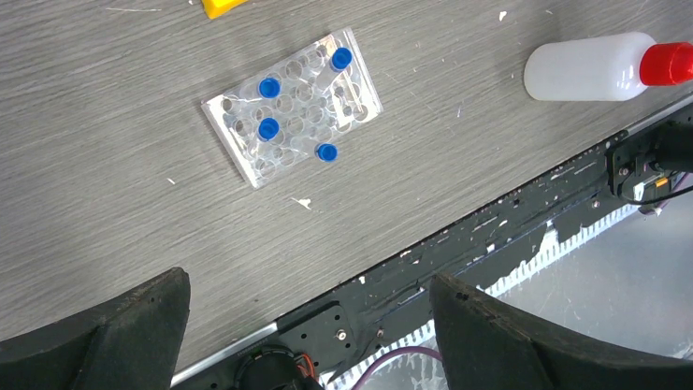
Should the gripper translate right or left in the image frame to decrease separation from the white squeeze bottle? right
Would the gripper's fingertips need to travel more than 30 cm in a straight line to reach the lid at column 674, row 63? yep
